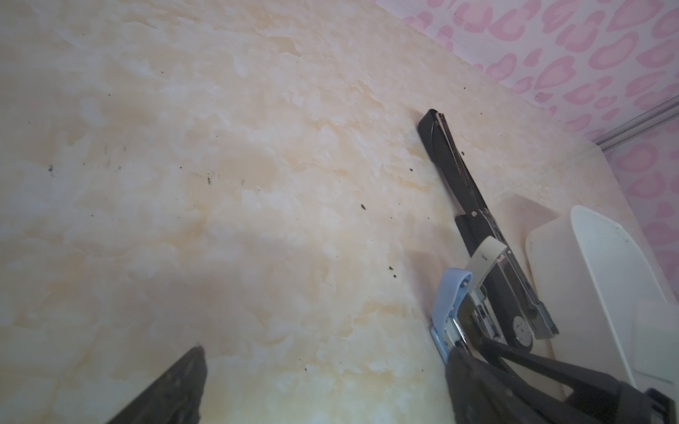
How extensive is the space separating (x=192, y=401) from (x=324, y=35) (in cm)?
39.9

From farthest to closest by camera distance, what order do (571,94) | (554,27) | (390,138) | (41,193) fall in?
(571,94)
(554,27)
(390,138)
(41,193)

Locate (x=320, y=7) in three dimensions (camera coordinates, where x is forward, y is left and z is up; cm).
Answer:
(38.1, 2.9, 28.3)

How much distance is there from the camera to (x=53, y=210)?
0.487ft

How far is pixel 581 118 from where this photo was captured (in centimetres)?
70.1

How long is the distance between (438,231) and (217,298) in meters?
0.24

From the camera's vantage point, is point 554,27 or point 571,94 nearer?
point 554,27

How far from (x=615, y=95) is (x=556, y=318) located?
2.094 feet

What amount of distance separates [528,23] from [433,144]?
397 mm

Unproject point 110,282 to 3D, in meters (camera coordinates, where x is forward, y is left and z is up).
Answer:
(0.149, 0.142, -0.041)

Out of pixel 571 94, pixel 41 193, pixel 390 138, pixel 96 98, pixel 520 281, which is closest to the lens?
pixel 41 193

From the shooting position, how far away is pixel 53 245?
0.14 m

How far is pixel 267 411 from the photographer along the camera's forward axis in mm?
162

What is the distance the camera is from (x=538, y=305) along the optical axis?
0.28 m

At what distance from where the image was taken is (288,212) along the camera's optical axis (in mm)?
225

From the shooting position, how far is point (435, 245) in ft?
0.97

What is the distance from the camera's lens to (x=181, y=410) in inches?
2.99

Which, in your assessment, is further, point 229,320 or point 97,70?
point 97,70

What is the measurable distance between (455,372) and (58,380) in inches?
7.61

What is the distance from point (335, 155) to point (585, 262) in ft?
0.96

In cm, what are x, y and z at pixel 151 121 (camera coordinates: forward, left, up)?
(19.9, 15.3, 6.9)

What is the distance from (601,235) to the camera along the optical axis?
38.9cm

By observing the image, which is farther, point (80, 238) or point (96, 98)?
point (96, 98)
